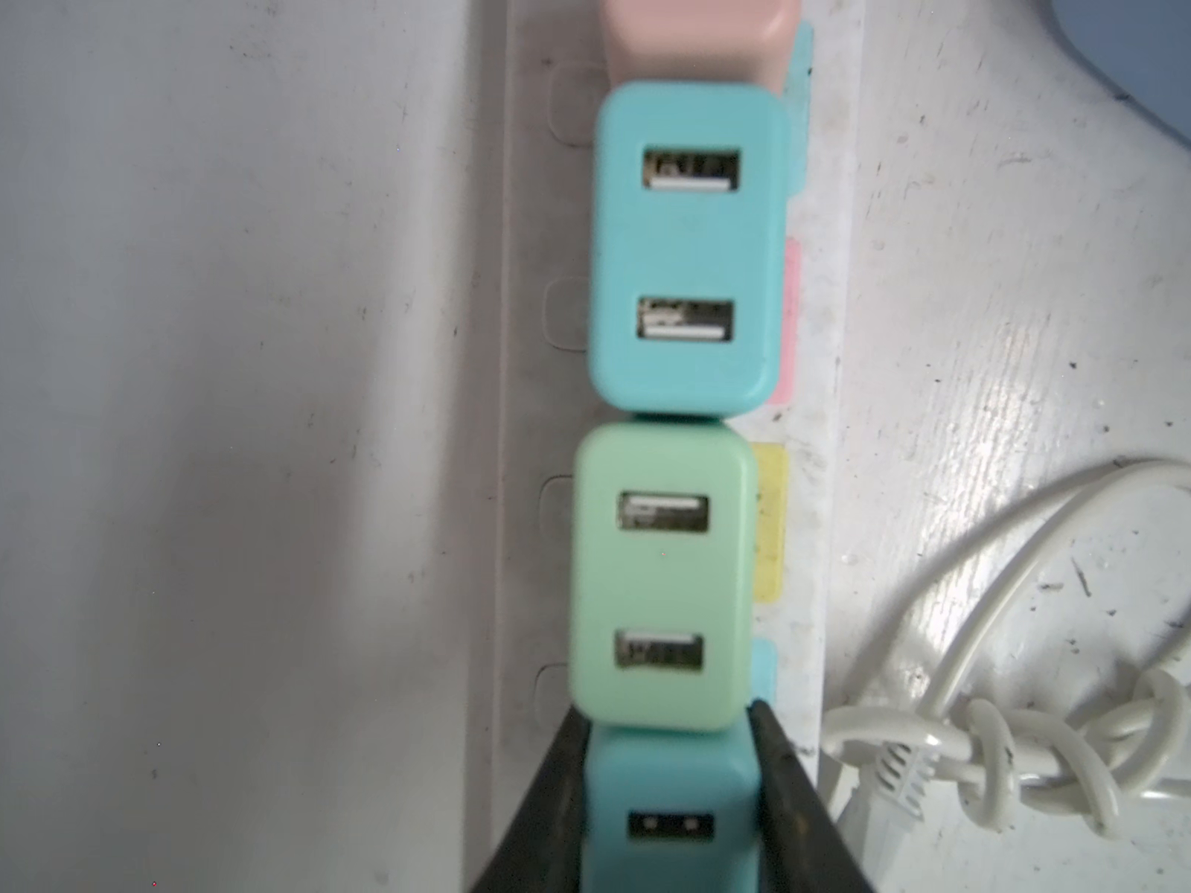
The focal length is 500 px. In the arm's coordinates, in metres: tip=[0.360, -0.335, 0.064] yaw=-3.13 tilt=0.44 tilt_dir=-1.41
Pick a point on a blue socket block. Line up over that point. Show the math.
Blue socket block: pixel (694, 143)
Spot straight below the gripper: (664, 725)
Gap right in the image ≈ 0.007 m
Gap up in the image ≈ 0.087 m
Image right, in the arm's axes = (cos(yaw), sin(yaw)) = (cos(-3.13), sin(-3.13)) = (-1.000, -0.012)
Image up, in the arm's axes = (-sin(yaw), cos(yaw)) = (0.012, -1.000)
Move = gap right * image right + gap up * image up = 0.007 * (-1.000, -0.012) + 0.087 * (0.012, -1.000) = (-0.006, -0.087) m
Target = tip + move = (0.360, -0.335) + (-0.006, -0.087) = (0.354, -0.422) m
Length of the move = sqrt((-0.006)^2 + (-0.087)^2) = 0.087 m
Already lined up (within 0.02 m)? 0.087 >= 0.02, so no
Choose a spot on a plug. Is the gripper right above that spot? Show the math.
Plug: pixel (664, 481)
Spot straight below the gripper: (664, 725)
Gap right in the image ≈ 0.003 m
Gap up in the image ≈ 0.046 m
Image right, in the arm's axes = (cos(yaw), sin(yaw)) = (cos(-3.13), sin(-3.13)) = (-1.000, -0.012)
Image up, in the arm's axes = (-sin(yaw), cos(yaw)) = (0.012, -1.000)
Move = gap right * image right + gap up * image up = 0.003 * (-1.000, -0.012) + 0.046 * (0.012, -1.000) = (-0.002, -0.046) m
Target = tip + move = (0.360, -0.335) + (-0.002, -0.046) = (0.358, -0.381) m
Length of the move = sqrt((-0.002)^2 + (-0.046)^2) = 0.046 m
Lined up (within 0.02 m)? 0.046 >= 0.02, so no
